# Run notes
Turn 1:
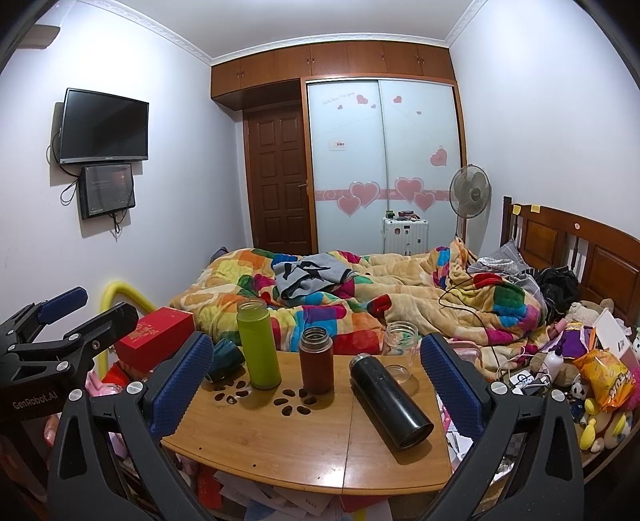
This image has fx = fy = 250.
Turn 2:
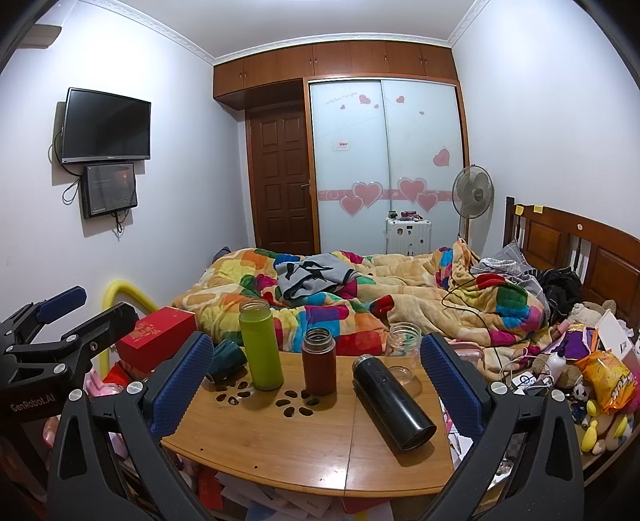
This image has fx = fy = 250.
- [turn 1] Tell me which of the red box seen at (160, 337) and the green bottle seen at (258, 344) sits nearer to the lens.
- The green bottle.
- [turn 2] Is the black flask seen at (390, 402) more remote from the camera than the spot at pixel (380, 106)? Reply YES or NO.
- NO.
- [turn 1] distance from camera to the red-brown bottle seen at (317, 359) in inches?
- 15.8 inches.
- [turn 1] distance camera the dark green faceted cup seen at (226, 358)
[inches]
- 18.2 inches.
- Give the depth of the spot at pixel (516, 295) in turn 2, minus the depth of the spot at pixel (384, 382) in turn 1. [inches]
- 10.7 inches.
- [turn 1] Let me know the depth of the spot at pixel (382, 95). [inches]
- 75.6 inches.
